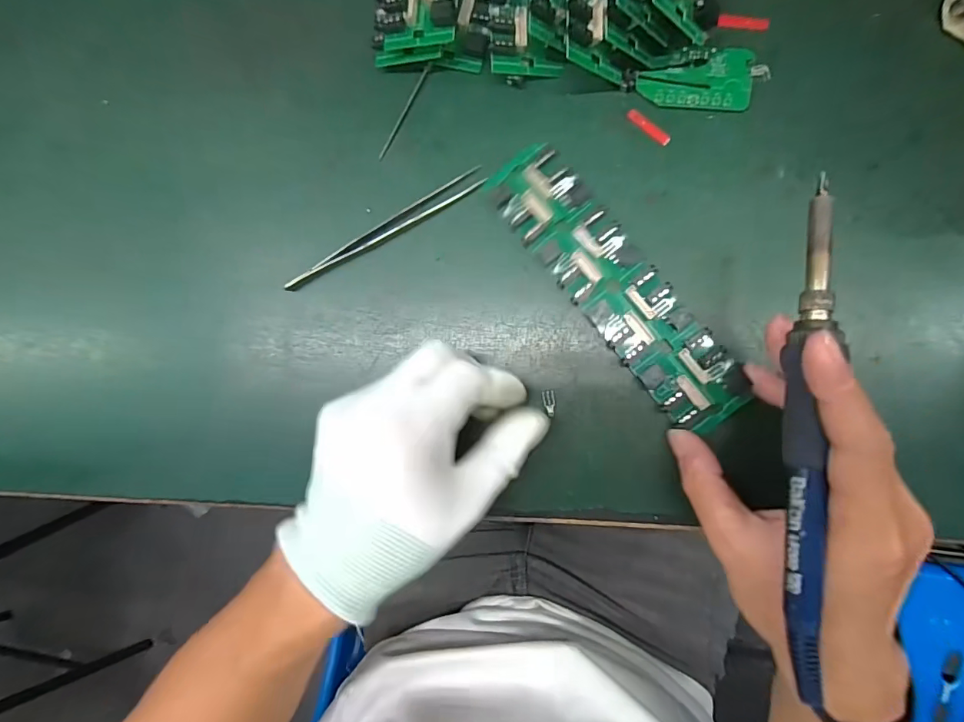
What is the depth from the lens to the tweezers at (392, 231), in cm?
27.4
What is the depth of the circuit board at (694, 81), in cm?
25.3
